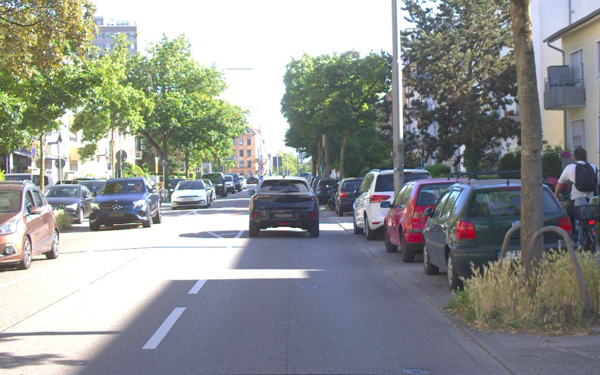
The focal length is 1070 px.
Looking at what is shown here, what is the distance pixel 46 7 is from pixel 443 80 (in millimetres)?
20512

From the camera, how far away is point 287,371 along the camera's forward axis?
858 centimetres

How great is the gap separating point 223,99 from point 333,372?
66.4 meters

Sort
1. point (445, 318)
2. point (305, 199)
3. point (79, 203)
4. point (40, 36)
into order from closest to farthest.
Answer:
point (445, 318), point (305, 199), point (40, 36), point (79, 203)

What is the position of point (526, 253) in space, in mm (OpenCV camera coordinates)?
(2806, 852, 13182)

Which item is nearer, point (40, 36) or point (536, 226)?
point (536, 226)

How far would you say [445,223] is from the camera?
14868 mm

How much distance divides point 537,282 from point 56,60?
2071 centimetres

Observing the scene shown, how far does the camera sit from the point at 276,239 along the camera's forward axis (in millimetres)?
26297

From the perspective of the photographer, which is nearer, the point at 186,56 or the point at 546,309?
the point at 546,309

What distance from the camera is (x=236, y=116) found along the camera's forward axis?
250 feet

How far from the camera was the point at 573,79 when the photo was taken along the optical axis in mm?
49501

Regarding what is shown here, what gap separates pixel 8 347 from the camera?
9.71 m

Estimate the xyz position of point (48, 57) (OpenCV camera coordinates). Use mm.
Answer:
(-7120, -3601, 30619)

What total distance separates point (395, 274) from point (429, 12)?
3280 cm

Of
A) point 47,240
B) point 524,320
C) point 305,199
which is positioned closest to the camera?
point 524,320

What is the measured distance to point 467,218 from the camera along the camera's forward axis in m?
13.4

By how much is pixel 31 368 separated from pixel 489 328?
4430 mm

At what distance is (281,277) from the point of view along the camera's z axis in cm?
1647

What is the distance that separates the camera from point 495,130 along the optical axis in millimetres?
44188

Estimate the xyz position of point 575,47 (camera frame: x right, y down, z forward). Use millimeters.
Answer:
(13086, -6371, 50548)

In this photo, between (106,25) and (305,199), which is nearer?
(305,199)

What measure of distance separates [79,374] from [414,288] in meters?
7.43
